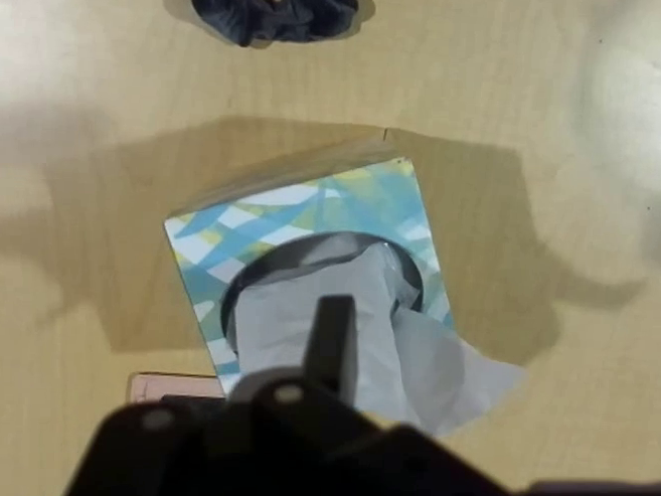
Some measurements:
- distance from camera to the surface at x=248, y=67 (millimetres): 437
- viewer distance to the surface at x=191, y=28 (millimetres): 432
- the surface at x=191, y=28 / the surface at x=594, y=374 distance (millimetres): 336
- the surface at x=278, y=354 depth (from camera) (millimetres): 261
- distance from camera to the surface at x=51, y=105 (millimetres): 443
- camera-to-surface at x=431, y=16 distance (millimetres): 429
